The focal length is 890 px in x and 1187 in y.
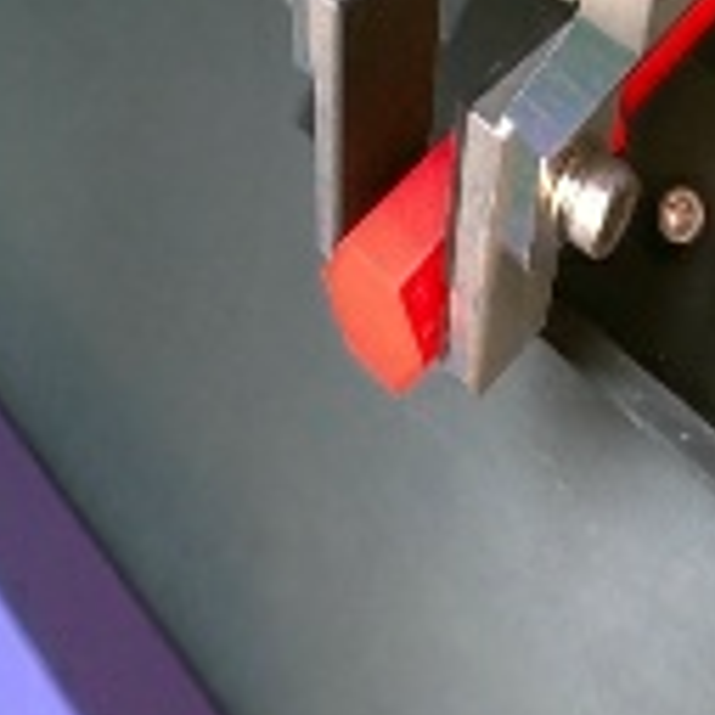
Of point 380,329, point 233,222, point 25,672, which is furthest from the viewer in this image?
point 233,222

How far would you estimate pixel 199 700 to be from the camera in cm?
24.9

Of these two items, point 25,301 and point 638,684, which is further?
point 25,301

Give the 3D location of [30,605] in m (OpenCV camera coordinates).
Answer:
(-0.088, 0.050, 0.235)

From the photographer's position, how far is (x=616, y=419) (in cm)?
20.9

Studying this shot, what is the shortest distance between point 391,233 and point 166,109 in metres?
0.161

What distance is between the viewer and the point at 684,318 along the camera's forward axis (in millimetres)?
197

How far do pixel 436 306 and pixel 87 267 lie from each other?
0.184 meters

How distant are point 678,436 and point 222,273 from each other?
155 millimetres

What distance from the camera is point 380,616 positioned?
0.233 meters

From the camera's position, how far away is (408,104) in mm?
159

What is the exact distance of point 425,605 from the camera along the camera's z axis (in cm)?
22.7

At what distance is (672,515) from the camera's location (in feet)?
0.656

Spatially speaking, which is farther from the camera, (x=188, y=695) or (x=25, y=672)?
(x=188, y=695)

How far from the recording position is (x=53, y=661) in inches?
8.73

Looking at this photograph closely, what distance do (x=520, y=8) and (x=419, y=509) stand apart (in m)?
0.099

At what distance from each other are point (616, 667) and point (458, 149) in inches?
4.50

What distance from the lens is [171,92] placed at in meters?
0.291

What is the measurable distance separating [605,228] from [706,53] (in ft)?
0.316

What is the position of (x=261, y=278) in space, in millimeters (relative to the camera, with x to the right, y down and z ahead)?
(-28, -17, 265)

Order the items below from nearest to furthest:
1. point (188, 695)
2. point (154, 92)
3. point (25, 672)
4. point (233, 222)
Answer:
point (25, 672), point (188, 695), point (233, 222), point (154, 92)

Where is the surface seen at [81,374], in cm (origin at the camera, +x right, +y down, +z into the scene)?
(-9.2, 0.5, 29.7)
